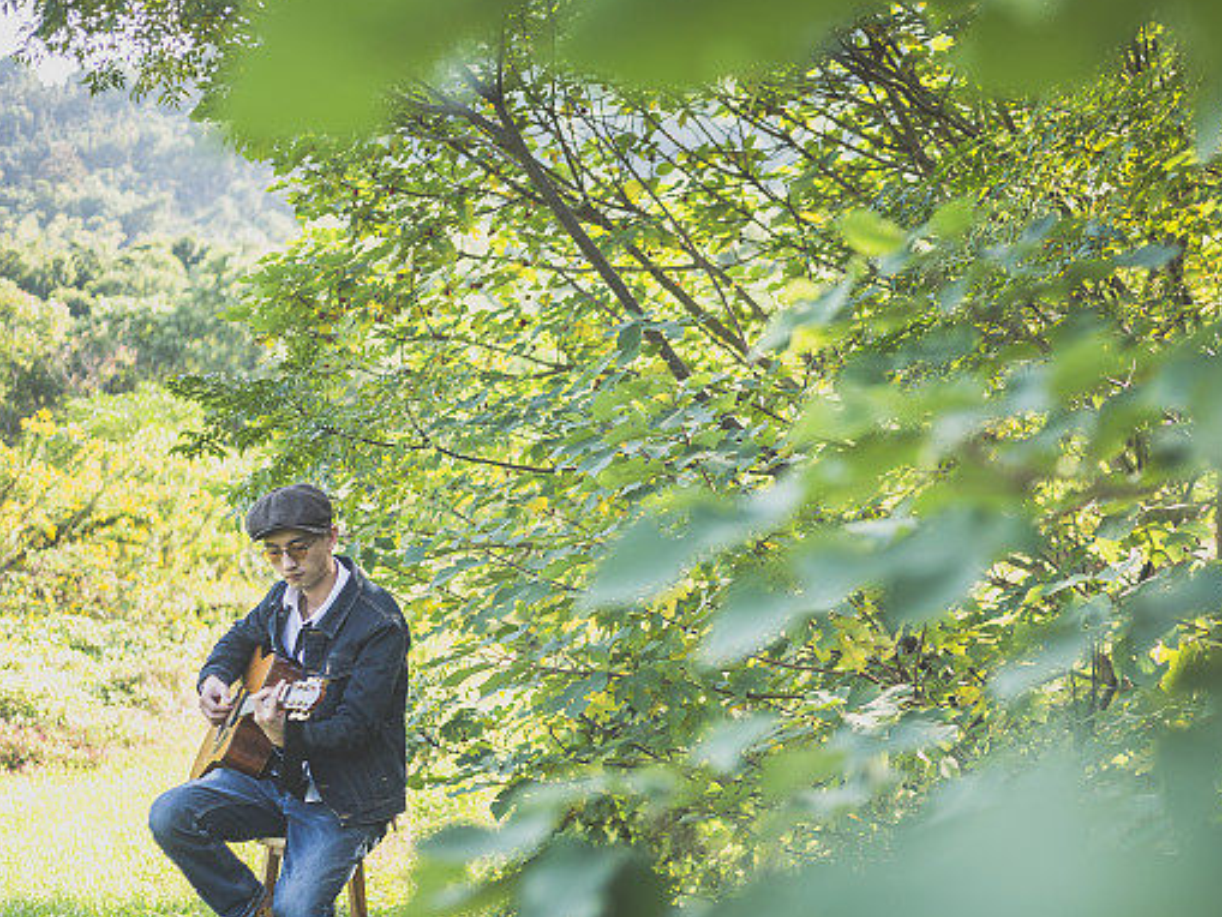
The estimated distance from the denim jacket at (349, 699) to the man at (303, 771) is 0.29m.
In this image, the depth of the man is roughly 3.27m.
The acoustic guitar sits 3.20m from the camera.
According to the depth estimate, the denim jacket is 3.12m from the camera.
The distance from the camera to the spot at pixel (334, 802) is 3.23m.
